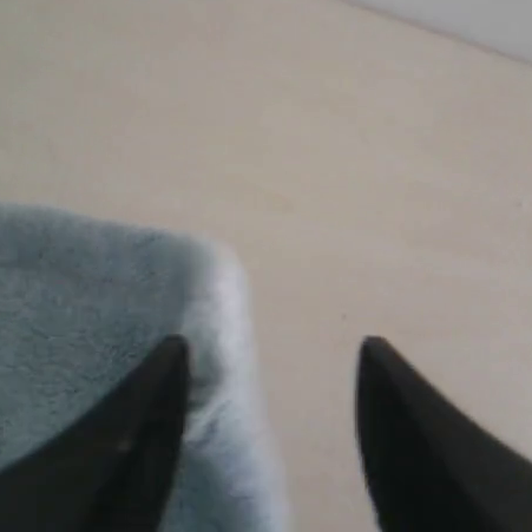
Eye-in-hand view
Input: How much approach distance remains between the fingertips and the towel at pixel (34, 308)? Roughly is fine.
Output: about 8 cm
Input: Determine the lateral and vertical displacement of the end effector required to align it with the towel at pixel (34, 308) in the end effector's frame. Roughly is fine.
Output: left: 9 cm, down: 3 cm
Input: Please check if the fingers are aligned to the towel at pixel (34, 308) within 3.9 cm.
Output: no
